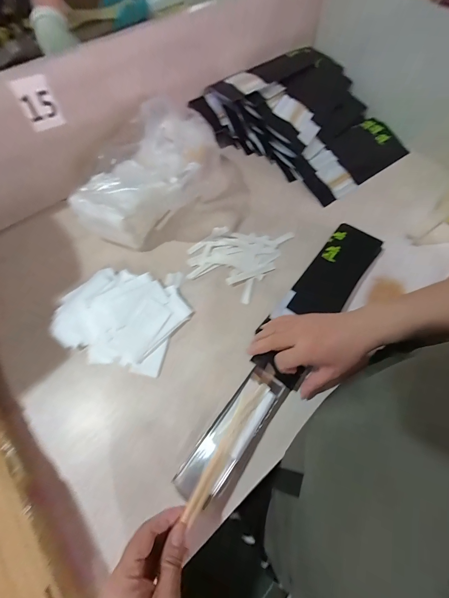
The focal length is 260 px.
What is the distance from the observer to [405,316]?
315mm

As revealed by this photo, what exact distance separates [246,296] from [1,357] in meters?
0.40

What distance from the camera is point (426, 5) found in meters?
0.44

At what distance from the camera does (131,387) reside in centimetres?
38.6

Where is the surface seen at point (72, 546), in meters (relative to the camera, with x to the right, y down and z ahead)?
(-0.178, 0.291, 0.308)

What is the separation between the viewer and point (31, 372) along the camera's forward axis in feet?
1.31

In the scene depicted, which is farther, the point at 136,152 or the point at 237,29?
the point at 237,29

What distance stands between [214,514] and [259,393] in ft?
0.51

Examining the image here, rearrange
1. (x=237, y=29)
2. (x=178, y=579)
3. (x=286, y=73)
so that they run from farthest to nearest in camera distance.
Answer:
(x=237, y=29) → (x=286, y=73) → (x=178, y=579)

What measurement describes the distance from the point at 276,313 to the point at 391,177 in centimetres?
41.4

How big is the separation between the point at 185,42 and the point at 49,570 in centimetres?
120.5

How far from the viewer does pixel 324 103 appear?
64.4 cm

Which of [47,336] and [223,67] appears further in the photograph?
[223,67]

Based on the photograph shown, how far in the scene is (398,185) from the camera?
1.777 ft

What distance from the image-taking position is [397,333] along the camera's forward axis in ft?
1.03

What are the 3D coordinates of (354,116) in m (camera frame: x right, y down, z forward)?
(0.321, -0.451, 0.650)

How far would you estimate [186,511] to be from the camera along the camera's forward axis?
0.28 m

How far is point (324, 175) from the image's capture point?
55.7 centimetres

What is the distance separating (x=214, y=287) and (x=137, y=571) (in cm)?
35.1

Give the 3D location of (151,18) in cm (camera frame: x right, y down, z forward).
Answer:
(-22.8, -88.2, 82.6)

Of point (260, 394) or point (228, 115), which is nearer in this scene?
point (260, 394)

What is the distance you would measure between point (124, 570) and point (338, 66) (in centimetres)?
95.2

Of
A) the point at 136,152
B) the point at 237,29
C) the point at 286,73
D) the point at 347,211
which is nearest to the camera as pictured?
the point at 136,152
